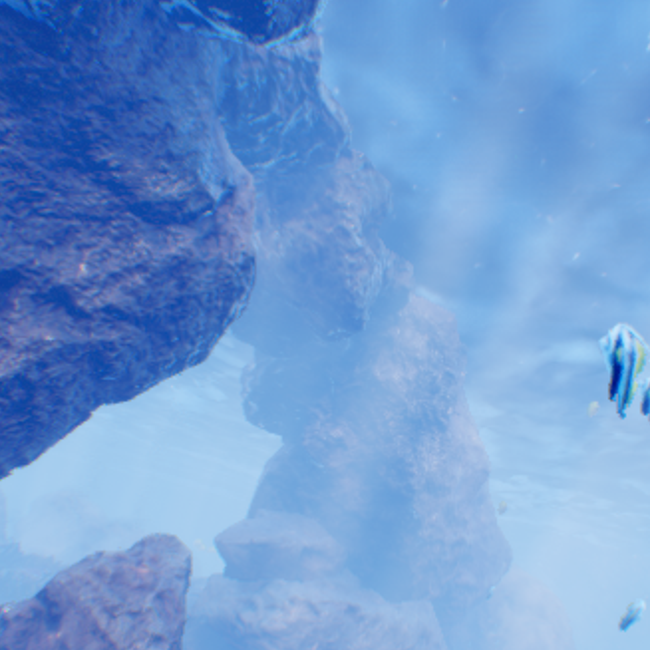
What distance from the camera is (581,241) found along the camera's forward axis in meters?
15.4

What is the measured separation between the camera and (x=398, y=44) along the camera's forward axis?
12.2m

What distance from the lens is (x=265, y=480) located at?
21.3m

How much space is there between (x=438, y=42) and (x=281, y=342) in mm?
9808

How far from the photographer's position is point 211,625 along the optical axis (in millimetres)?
16643

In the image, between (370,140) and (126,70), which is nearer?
(126,70)

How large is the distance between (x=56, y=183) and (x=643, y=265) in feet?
43.6

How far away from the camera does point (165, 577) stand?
8800 mm

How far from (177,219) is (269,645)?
39.0 feet

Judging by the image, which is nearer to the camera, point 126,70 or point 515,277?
point 126,70

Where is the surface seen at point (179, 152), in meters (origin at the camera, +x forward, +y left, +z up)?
(8.34, 1.65, 1.97)

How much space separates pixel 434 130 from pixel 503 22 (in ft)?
9.60

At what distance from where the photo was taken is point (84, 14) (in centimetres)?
707

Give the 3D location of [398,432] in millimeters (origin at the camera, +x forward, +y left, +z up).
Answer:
(19391, -2334, -3388)

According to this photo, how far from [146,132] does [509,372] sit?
728 inches

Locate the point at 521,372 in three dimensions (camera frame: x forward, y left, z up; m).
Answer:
(23.32, -7.51, -1.84)

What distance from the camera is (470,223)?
53.1 feet

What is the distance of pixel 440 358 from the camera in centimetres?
1940

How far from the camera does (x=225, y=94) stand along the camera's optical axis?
10.3 metres

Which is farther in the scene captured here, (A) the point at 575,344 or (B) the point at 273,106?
(A) the point at 575,344

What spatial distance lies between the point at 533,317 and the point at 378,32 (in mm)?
10247

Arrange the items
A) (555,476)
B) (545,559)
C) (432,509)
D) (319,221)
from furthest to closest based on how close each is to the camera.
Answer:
(545,559), (555,476), (432,509), (319,221)

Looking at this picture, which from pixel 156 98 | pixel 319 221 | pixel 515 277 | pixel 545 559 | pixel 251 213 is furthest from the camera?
pixel 545 559
